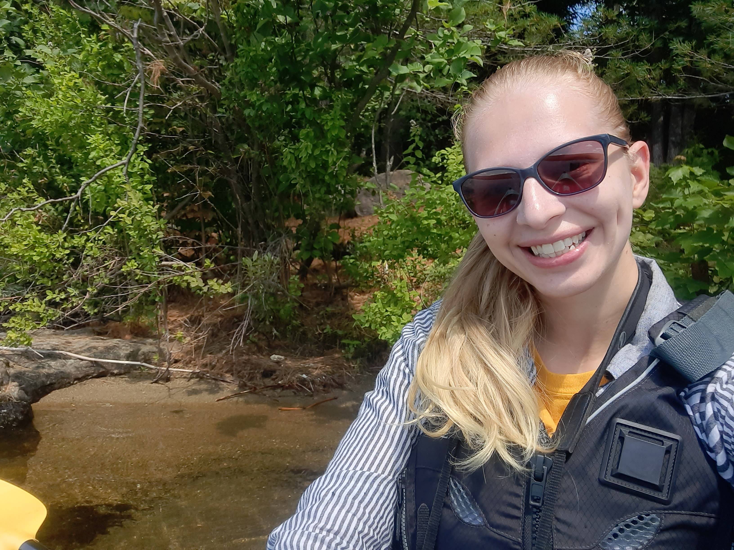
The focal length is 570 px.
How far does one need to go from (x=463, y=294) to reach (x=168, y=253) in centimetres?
436

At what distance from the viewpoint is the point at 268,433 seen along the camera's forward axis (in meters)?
4.03

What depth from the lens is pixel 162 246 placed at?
4746 mm

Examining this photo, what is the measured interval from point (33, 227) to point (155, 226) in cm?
84

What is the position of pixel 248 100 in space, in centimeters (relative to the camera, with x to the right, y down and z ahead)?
(-100, -147, 480)

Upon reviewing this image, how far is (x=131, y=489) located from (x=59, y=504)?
0.37 meters

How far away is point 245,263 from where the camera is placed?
200 inches

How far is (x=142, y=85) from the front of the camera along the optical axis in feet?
14.0

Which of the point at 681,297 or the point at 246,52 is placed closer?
the point at 681,297

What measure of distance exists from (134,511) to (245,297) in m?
2.43

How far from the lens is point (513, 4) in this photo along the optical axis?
17.6ft

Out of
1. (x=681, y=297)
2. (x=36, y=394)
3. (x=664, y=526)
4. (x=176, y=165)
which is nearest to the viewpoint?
(x=664, y=526)

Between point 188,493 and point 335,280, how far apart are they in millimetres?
3160

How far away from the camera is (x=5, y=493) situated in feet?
3.34

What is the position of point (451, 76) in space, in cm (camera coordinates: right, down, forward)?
(58, -135, 389)

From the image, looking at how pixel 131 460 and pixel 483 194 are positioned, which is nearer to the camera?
pixel 483 194

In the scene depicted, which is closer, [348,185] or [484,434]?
[484,434]

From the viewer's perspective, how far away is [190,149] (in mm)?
5379

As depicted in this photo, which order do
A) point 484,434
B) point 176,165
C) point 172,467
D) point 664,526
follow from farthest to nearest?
1. point 176,165
2. point 172,467
3. point 484,434
4. point 664,526

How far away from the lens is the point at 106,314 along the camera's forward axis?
4.77m

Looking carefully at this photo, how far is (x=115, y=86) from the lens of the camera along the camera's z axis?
16.4 feet

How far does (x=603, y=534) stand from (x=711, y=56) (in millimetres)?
5438

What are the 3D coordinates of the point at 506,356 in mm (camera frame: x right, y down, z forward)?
(342, 200, 1399)
